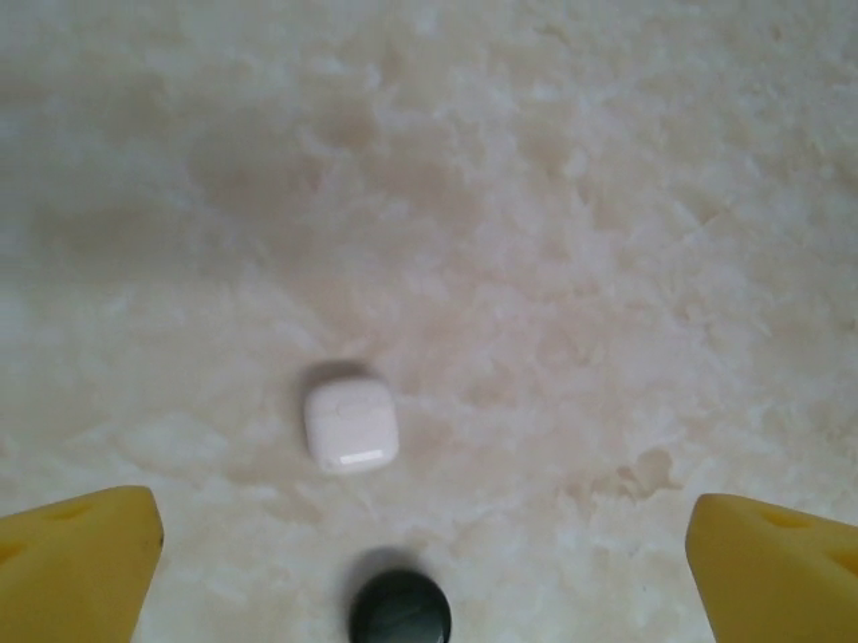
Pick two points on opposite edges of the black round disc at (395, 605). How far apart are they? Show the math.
Physical size ≈ 4.5 cm
Edges: (351, 605), (448, 605)
Size in pixels = 448 − 351 = 97 px
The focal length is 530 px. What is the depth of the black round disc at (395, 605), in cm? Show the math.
Depth = focal length × physical size / size in pixels = 530 × 4.5 / 97 = 24.6 cm
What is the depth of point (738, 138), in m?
0.406
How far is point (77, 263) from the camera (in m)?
0.258
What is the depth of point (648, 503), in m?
0.311
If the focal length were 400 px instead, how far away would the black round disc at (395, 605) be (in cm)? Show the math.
Depth = focal length × physical size / size in pixels = 400 × 4.5 / 97 = 18.6 cm
